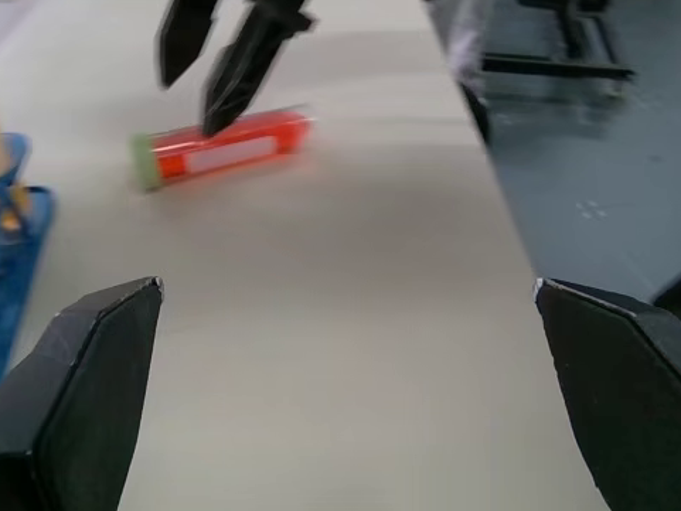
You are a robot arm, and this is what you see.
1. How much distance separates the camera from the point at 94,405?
2.7 inches
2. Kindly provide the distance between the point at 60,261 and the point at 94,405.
10.7 inches
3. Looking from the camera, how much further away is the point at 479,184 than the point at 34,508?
11.6 inches
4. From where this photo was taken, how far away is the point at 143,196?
13.7 inches
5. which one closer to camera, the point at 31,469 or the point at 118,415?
the point at 31,469
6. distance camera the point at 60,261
12.1 inches
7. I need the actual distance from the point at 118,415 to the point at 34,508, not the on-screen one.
0.7 inches
